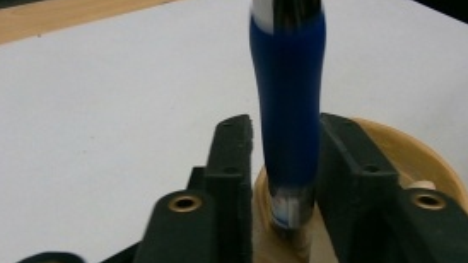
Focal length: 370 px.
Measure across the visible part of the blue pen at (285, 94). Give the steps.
True span: about 1.1 cm
Edges: (258, 94), (320, 94)
Span in pixels = 320 - 258 = 62 px
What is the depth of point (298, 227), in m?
0.09
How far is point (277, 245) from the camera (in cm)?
9.7
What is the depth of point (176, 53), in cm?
30.1
